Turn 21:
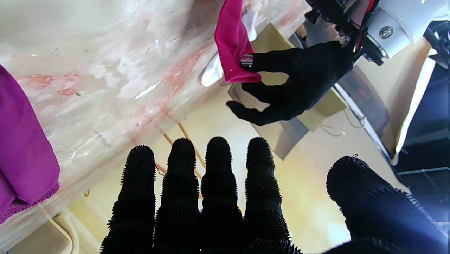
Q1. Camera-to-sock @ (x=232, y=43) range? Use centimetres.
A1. 22.6 centimetres

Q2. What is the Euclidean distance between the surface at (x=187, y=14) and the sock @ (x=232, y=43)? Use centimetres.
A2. 5.9 centimetres

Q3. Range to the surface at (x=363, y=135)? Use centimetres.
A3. 105.5 centimetres

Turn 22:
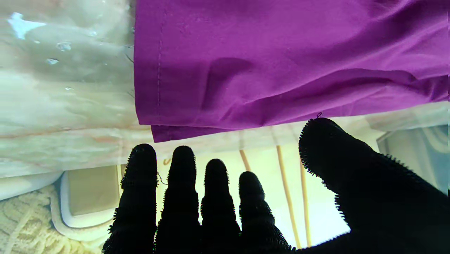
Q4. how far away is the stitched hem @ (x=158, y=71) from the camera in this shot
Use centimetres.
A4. 12.6 centimetres

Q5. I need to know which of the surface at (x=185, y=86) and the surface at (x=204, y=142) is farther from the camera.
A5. the surface at (x=204, y=142)

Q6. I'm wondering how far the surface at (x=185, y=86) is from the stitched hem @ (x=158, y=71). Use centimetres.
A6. 2.1 centimetres

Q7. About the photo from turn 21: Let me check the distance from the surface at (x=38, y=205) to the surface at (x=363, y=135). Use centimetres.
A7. 132.3 centimetres

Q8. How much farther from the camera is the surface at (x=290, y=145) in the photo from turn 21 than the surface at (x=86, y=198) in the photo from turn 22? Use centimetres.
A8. 48.1 centimetres

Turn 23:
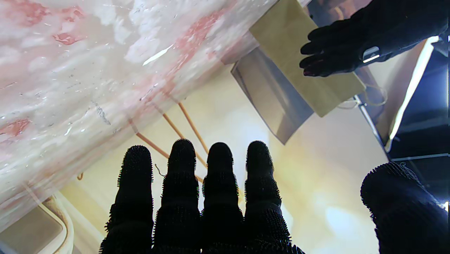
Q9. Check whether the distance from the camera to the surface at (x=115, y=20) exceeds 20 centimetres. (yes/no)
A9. no

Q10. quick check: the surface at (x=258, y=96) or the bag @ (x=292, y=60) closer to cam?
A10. the bag @ (x=292, y=60)

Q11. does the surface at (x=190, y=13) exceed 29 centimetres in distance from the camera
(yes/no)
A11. no

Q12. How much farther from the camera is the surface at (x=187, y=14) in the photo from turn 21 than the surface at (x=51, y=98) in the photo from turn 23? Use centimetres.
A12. 3.8 centimetres

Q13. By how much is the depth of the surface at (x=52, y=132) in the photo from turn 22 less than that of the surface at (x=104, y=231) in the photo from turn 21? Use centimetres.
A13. 32.2 centimetres

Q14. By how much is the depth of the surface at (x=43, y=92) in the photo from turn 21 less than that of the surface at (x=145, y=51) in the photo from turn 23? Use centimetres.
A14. 5.8 centimetres

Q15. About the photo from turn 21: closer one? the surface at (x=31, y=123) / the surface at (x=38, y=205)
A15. the surface at (x=31, y=123)

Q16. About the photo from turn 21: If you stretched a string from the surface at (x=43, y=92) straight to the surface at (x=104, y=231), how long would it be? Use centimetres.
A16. 51.9 centimetres

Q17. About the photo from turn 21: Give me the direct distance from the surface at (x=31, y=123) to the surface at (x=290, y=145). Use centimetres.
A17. 83.1 centimetres

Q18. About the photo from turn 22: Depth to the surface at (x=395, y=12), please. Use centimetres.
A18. 11.4 centimetres

